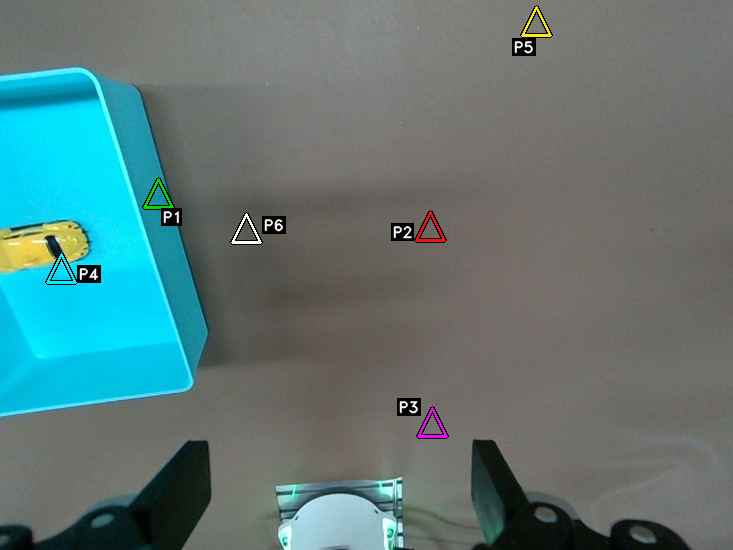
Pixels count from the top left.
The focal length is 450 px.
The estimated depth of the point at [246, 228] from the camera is 52 centimeters.
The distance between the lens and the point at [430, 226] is 53 centimeters.
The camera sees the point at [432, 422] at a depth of 65 centimeters.
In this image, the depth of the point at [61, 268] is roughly 52 centimeters.
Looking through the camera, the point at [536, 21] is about 45 centimeters away.
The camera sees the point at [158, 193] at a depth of 45 centimeters.
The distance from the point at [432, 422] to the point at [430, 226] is 30 centimeters.
